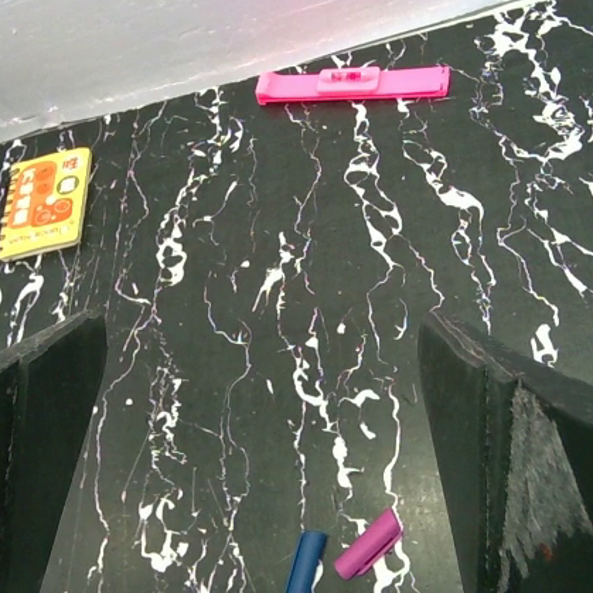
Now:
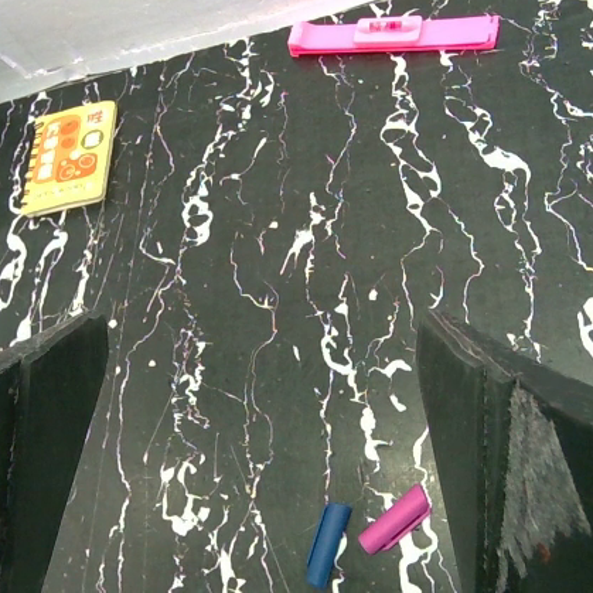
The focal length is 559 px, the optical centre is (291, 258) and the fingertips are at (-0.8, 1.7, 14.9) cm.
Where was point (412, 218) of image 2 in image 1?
[376, 255]
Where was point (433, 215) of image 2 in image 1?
[395, 251]
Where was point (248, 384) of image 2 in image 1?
[223, 418]
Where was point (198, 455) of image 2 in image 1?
[176, 490]
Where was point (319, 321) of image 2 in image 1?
[290, 355]
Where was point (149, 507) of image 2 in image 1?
[127, 545]
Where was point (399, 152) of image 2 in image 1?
[362, 192]
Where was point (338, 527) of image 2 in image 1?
[315, 554]
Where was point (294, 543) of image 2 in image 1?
[272, 573]
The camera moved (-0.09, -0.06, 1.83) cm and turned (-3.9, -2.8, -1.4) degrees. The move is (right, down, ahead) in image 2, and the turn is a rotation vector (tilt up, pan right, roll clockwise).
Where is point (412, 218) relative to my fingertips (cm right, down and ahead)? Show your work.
In image 1: (376, 255)
Lens distortion: small
Without the rotation = (376, 255) rotated by (3.9, 2.8, 1.4) degrees = (405, 219)
Disparity in x = 405 − 412 = -7 px, too small to triangulate
Depth by eye ≈ 36.0 cm
Right of the camera = (x − centre x) × depth ÷ focal length = (412 − 291) × 36.0 ÷ 559 = 7.8 cm
Down from the camera = (y − centre y) × depth ÷ focal length = (218 − 258) × 36.0 ÷ 559 = -2.6 cm
Offset = (right, down, depth) − fingertips = (7.8, -2.6, 36.0) − (-0.8, 1.7, 14.9) = (8.6, -4.3, 21.1) cm
If I closed now, would that point be between the fingertips? no
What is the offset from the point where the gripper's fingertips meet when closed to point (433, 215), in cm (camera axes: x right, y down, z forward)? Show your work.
In image 1: (395, 251)
Lens distortion: small
Without the rotation = (395, 251) rotated by (3.9, 2.8, 1.4) degrees = (425, 215)
Disparity in x = 425 − 433 = -8 px, too small to triangulate
Depth by eye ≈ 35.6 cm
Right of the camera = (x − centre x) × depth ÷ focal length = (433 − 291) × 35.6 ÷ 559 = 9.0 cm
Down from the camera = (y − centre y) × depth ÷ focal length = (215 − 258) × 35.6 ÷ 559 = -2.7 cm
Offset = (right, down, depth) − fingertips = (9.0, -2.7, 35.6) − (-0.8, 1.7, 14.9) = (9.8, -4.4, 20.7) cm
If I closed now, would that point be between the fingertips? no
